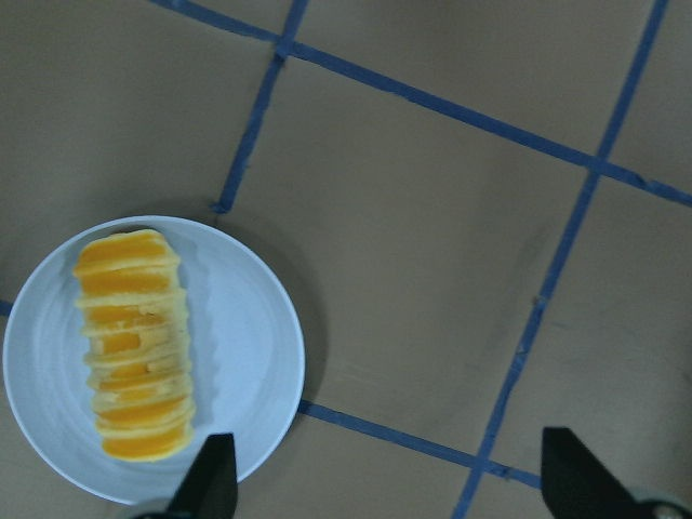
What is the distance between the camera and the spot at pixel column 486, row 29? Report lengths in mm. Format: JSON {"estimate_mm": 357}
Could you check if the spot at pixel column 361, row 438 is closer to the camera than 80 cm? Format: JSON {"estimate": true}
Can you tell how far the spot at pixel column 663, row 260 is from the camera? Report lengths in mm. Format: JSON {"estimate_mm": 377}
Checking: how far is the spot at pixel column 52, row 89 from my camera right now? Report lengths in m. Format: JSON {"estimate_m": 0.346}
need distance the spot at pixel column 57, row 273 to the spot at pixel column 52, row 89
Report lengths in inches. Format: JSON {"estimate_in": 5.0}
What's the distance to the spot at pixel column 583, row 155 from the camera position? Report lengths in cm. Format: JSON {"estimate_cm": 36.8}
